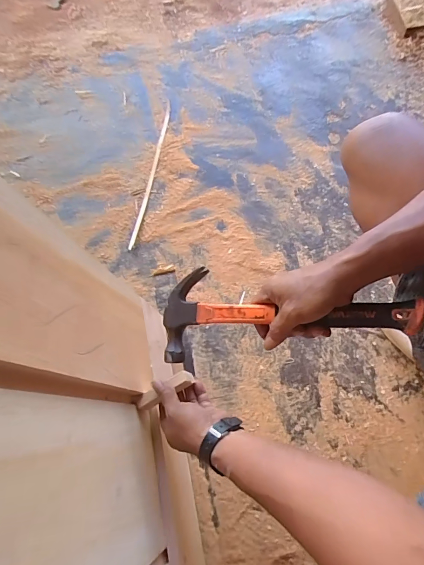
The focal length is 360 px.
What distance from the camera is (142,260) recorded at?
871mm

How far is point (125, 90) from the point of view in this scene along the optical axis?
3.582 ft

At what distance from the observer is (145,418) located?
1.876 ft

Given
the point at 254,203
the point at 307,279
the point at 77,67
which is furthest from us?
the point at 77,67

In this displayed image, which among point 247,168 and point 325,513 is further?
point 247,168

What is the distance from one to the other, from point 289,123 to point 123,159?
47.0 cm

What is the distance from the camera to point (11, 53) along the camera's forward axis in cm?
120.1

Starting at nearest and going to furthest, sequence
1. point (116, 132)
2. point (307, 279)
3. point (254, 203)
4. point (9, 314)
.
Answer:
point (9, 314) < point (307, 279) < point (254, 203) < point (116, 132)

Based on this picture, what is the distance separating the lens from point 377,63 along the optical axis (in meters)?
1.06

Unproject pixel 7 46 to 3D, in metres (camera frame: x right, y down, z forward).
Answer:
(-0.663, -0.770, 1.221)

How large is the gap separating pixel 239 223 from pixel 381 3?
97.8 centimetres

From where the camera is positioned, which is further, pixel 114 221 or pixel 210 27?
pixel 210 27

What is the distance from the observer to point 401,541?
0.28 m

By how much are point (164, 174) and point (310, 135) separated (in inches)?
16.26

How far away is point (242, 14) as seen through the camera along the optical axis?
1.21 meters

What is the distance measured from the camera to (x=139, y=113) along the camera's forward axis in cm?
107.7

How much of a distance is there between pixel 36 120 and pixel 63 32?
0.38 metres

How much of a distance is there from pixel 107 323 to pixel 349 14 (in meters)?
1.29

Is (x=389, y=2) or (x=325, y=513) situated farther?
(x=389, y=2)

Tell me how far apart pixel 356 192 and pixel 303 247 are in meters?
0.36

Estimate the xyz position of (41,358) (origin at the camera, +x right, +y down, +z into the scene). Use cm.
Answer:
(-15.2, 6.8, 33.2)

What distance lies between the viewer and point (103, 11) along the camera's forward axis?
4.174 ft

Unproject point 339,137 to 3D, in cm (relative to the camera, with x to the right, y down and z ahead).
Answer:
(35.4, -39.9, 97.6)
